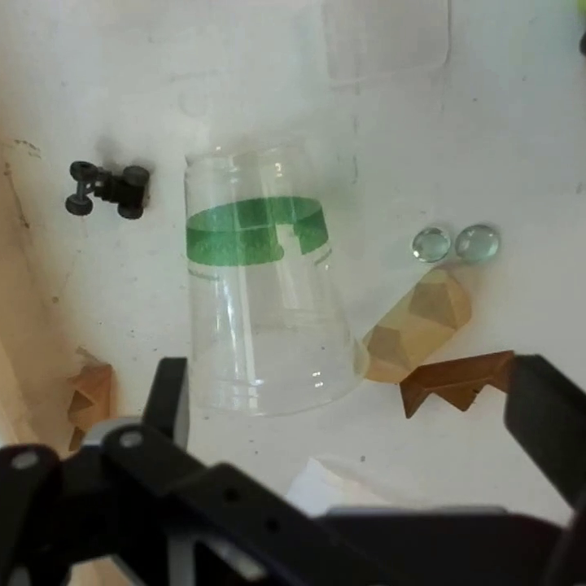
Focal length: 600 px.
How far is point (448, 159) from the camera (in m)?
0.275
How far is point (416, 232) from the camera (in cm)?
29.6
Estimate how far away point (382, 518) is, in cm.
9.5
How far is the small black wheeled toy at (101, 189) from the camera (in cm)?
29.1
